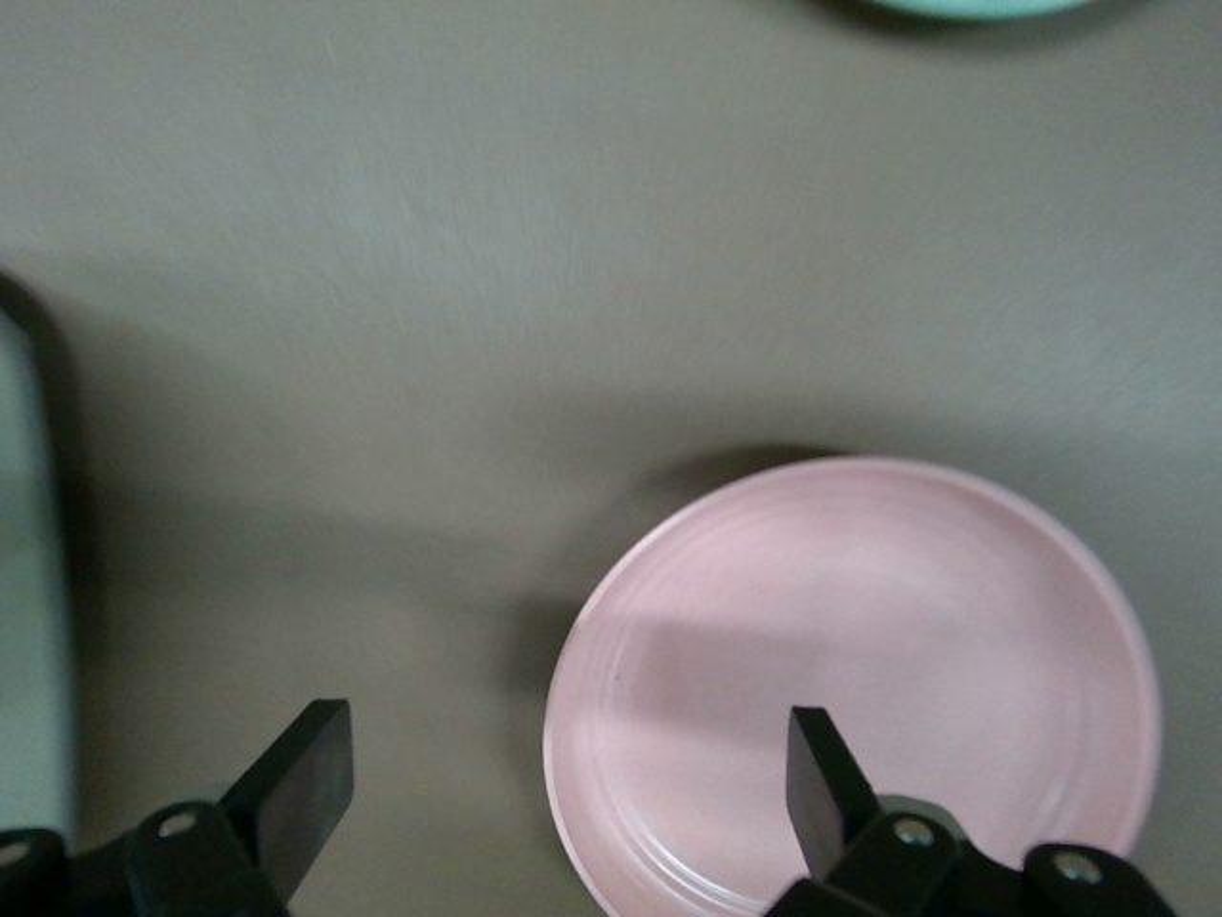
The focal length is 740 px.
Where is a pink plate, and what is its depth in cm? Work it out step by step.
Pixel: (892, 593)
Endpoints: (545, 727), (1139, 628)
Apparent span = √((1139 - 545)² + (727 - 628)²) = 602 px
Actual span ≈ 20.6 cm
Depth = focal length · actual span / apparent span = 740 · 20.6 / 602 = 25.3 cm
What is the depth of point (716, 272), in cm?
23.9
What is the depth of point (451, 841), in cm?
27.9
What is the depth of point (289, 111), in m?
0.233
